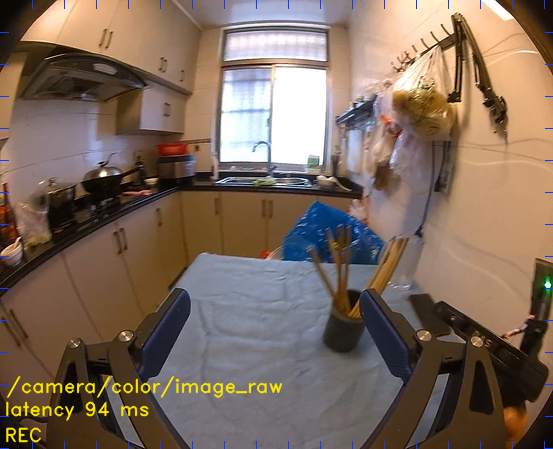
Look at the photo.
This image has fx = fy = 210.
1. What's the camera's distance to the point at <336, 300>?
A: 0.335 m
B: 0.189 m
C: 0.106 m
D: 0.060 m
A
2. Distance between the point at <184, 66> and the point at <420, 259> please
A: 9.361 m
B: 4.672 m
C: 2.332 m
C
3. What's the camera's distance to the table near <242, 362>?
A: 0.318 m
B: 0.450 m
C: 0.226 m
A
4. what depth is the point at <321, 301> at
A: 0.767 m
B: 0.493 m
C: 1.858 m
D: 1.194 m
B
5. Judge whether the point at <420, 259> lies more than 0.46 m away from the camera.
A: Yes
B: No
A
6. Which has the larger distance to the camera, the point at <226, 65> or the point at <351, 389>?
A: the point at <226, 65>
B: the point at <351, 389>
A
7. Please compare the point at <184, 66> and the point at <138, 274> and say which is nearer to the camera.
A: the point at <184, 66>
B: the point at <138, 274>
B
